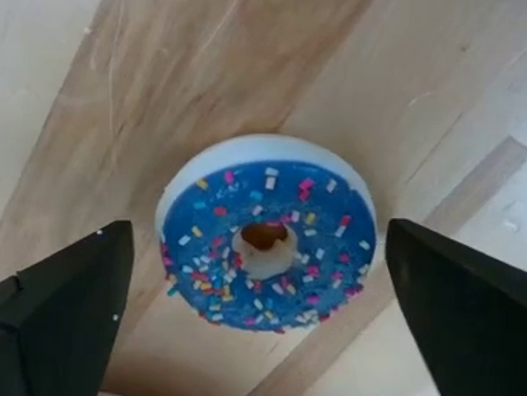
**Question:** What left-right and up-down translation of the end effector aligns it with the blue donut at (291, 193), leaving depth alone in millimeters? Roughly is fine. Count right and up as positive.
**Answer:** 4, 19

